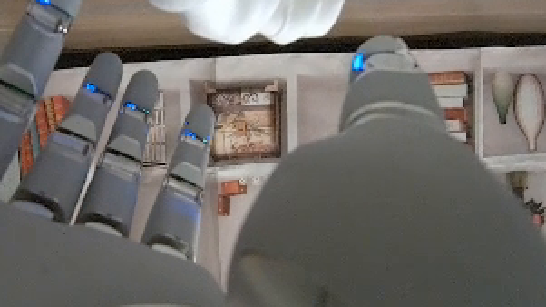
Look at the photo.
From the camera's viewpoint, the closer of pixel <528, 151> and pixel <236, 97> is pixel <236, 97>.
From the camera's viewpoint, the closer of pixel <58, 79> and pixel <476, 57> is pixel <58, 79>.
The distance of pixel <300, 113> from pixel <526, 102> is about 0.398 m.
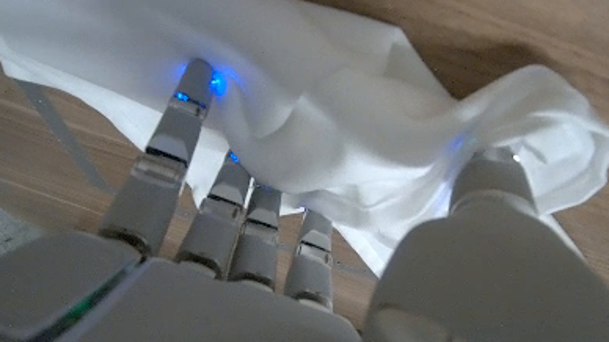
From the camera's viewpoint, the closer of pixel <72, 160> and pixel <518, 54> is pixel <518, 54>.
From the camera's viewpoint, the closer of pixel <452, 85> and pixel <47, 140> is pixel <452, 85>.
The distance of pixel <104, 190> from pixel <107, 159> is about 0.061 m.
